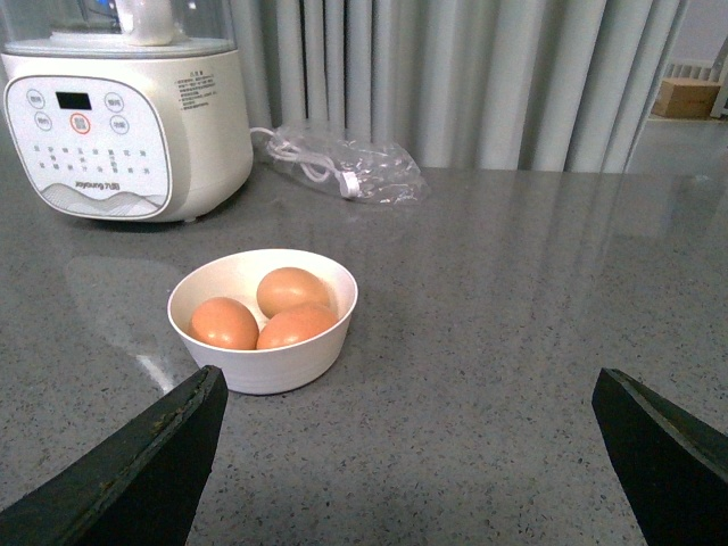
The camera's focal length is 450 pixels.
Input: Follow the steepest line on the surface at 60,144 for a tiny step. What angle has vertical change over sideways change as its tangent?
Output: Approximately 89 deg.
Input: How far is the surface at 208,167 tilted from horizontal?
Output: Approximately 88 deg.
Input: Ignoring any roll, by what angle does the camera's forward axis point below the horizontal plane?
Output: Approximately 30 deg.
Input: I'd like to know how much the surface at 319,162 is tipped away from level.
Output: Approximately 58 deg.
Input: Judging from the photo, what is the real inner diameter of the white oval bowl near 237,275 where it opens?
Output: Approximately 11.3 cm.
